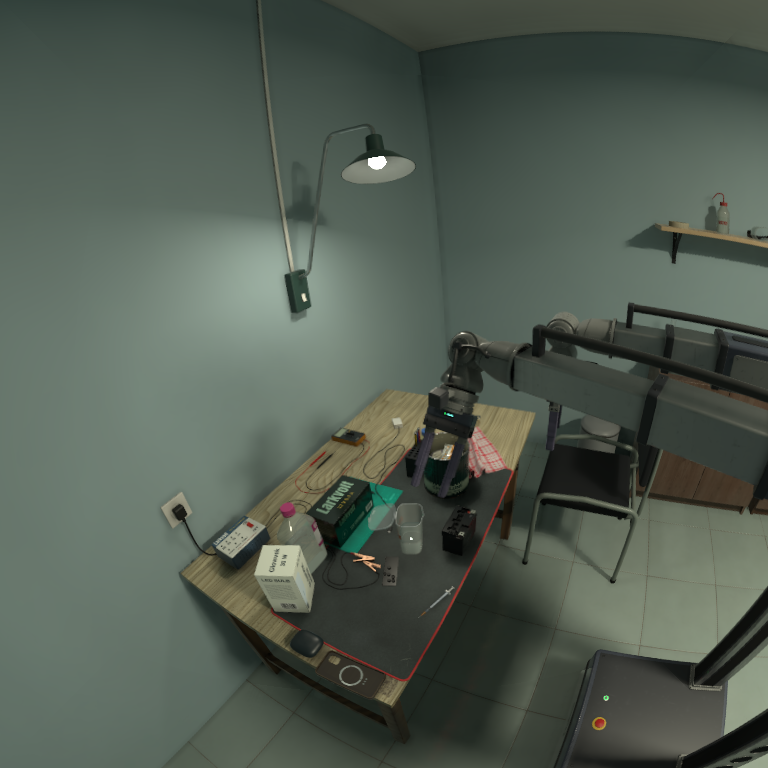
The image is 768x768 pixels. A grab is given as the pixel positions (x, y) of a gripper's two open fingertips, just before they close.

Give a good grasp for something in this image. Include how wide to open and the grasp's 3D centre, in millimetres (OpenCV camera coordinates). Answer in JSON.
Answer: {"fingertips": [[295, 657], [315, 631]], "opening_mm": 84, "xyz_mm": [-183, 609, 770]}

